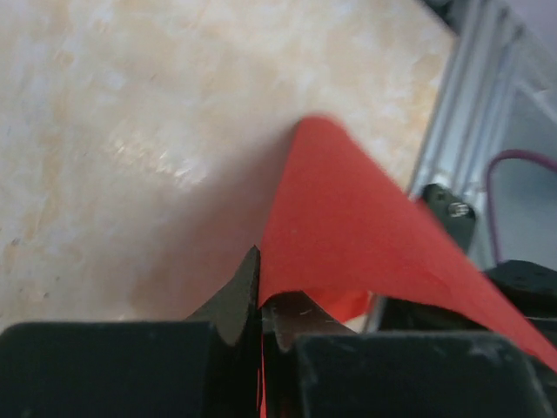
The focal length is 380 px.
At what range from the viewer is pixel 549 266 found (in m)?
0.442

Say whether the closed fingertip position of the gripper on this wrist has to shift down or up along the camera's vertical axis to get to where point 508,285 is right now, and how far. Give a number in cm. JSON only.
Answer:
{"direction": "down", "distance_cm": 2.6}

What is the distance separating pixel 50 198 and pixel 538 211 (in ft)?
1.564

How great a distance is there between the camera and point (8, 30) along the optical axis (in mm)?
191

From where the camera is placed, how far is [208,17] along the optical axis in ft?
0.808

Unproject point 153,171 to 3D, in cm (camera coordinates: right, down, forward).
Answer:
(-7.7, -2.3, 22.7)

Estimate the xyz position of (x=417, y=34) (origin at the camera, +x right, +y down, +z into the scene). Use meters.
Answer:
(0.125, -0.158, 0.343)

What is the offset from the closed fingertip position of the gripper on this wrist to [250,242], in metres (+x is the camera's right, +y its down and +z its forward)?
(-0.013, 0.004, 0.110)

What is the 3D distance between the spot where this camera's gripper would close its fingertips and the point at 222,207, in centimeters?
10.6

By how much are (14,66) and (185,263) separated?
0.473 ft

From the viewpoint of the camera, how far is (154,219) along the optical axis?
0.227 m

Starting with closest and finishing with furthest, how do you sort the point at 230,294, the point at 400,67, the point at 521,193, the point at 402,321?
the point at 230,294
the point at 402,321
the point at 400,67
the point at 521,193

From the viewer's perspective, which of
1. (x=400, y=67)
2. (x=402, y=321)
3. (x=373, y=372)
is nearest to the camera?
(x=373, y=372)

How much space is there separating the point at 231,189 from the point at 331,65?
0.130 m

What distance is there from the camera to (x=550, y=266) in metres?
0.443

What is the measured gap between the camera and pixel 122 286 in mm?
218

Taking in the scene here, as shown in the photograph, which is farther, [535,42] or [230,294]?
[535,42]

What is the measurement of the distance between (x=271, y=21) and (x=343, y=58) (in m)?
0.066

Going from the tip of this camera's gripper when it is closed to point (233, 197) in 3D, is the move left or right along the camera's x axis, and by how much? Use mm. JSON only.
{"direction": "left", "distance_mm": 24}

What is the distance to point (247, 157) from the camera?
25.8 centimetres

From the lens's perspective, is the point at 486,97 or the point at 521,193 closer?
the point at 486,97

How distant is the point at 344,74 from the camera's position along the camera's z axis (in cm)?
30.1

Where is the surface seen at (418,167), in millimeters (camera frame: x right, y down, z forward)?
(124, -37, 341)

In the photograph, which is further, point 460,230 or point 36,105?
point 460,230

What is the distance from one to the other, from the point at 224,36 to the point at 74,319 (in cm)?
20.0

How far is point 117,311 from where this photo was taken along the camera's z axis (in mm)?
216

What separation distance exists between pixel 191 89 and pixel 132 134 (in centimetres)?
4.9
